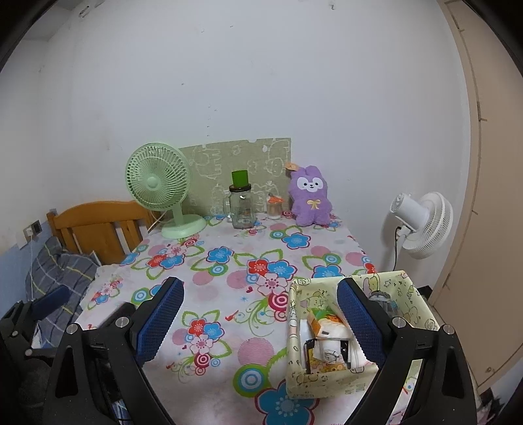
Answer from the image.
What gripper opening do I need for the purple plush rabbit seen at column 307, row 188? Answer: around 0.120m
